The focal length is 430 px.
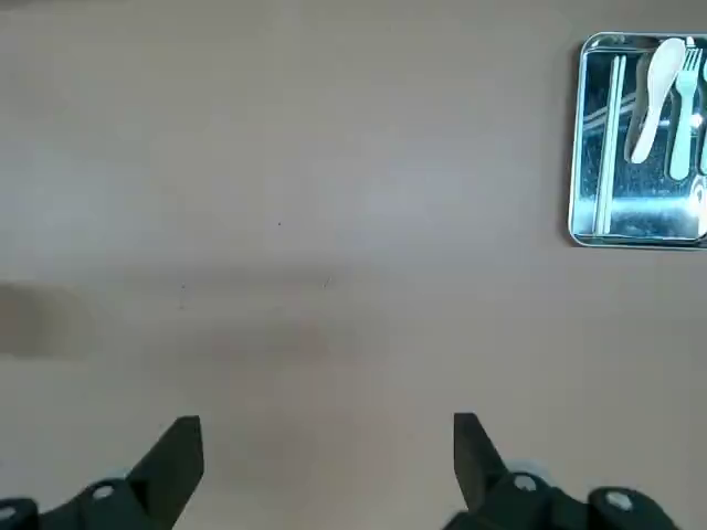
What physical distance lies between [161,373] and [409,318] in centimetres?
34.3

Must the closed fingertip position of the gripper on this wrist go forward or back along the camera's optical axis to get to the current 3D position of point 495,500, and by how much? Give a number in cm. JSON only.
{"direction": "back", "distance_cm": 6.3}

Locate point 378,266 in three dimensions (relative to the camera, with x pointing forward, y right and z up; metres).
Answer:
(0.562, 0.031, 0.000)

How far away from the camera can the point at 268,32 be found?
1.765 ft

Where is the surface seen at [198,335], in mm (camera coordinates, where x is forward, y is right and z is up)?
(573, -210, -92)

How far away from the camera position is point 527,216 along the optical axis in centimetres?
55.4

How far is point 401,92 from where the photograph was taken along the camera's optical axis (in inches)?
21.37

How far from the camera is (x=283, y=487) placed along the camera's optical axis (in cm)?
59.0

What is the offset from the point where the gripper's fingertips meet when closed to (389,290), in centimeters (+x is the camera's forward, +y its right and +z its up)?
(40.9, 5.4, 2.3)

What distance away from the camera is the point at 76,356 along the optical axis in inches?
22.74

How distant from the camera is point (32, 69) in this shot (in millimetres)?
545

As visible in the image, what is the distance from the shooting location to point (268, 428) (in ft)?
1.913

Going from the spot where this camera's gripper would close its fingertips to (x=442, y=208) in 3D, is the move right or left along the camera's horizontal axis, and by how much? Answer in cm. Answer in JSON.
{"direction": "right", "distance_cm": 12.2}

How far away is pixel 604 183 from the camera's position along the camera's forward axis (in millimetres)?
545

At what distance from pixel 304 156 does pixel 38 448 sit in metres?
0.545

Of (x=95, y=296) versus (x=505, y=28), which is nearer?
(x=505, y=28)

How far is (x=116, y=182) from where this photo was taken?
55.7 cm

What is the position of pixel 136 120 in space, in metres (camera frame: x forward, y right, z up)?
(0.550, -0.283, 0.189)

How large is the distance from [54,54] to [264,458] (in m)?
0.597

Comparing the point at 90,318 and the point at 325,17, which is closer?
the point at 325,17

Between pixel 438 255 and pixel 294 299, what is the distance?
0.198m

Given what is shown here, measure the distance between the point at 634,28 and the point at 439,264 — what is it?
0.383m

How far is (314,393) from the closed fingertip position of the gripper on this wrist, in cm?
44.1

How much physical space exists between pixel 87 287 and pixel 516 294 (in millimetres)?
571
